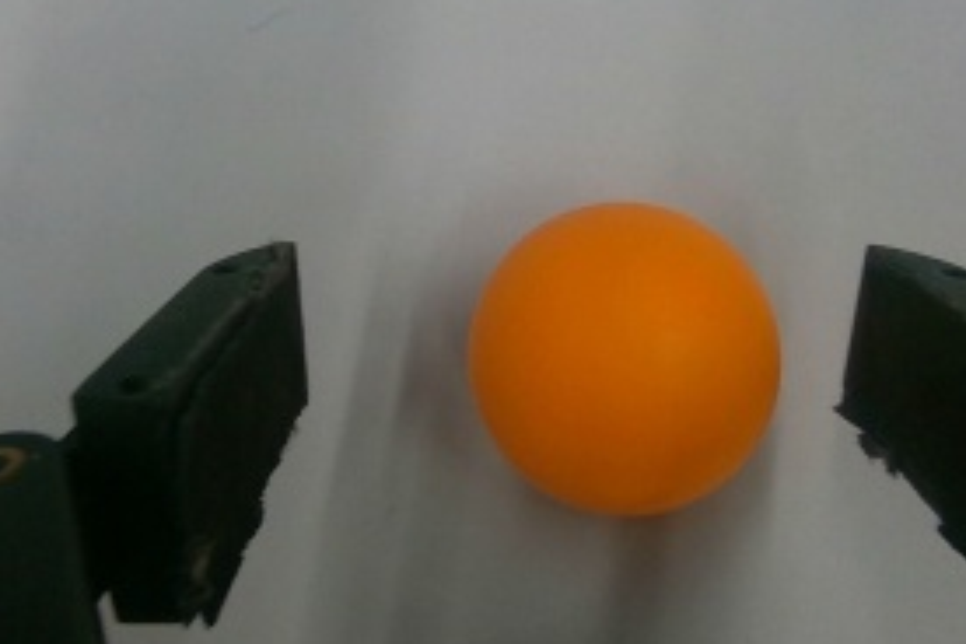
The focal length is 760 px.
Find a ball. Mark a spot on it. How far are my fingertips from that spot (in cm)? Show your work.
Where the fingertips would meet: pixel (575, 292), depth ≈ 11.4 cm
Ball: pixel (628, 355), depth ≈ 8.5 cm
Ahead = object depth - fingertip depth = 8.5 - 11.4 = -2.9 cm
Right of the fingertips ≈ 0.4 cm
Down from the fingertips ≈ 0.5 cm
Distance = sqrt(ahead^2 + right^2 + down^2) = sqrt((-2.9)^2 + 0.4^2 + 0.5^2) = 3.0 cm
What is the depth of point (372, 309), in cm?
12.5
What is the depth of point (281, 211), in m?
0.129
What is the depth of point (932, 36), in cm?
13.3
